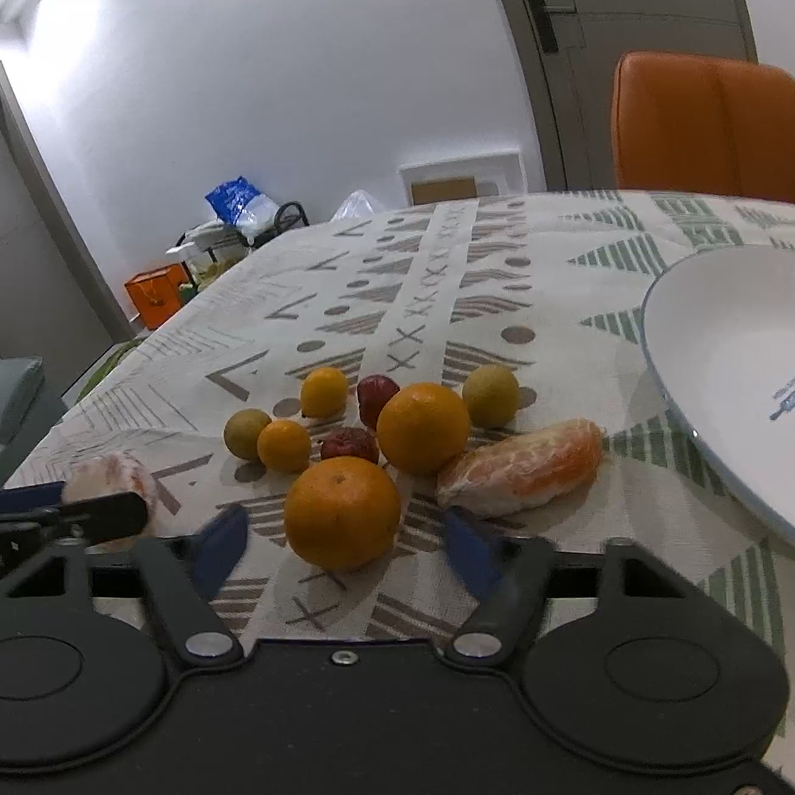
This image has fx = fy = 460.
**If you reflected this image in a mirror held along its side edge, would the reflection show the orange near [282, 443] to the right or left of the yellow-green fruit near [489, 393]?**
right

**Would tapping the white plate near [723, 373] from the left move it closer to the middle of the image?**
no

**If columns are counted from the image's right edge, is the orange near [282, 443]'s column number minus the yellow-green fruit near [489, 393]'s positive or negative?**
positive

